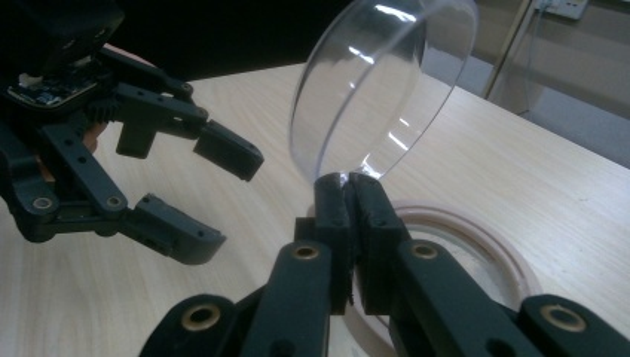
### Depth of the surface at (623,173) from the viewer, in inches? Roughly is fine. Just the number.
14

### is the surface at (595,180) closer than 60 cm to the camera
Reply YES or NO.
YES

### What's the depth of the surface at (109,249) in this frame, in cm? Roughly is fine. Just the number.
23

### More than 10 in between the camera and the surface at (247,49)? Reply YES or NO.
YES

